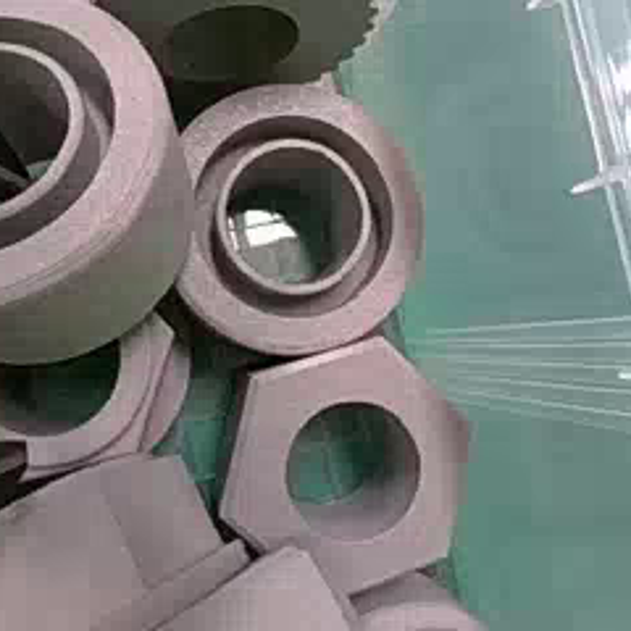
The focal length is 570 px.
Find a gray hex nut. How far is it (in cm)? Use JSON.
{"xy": [374, 535], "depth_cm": 20.2}
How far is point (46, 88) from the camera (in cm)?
16.2
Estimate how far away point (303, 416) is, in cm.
20.1
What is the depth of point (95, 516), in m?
0.165
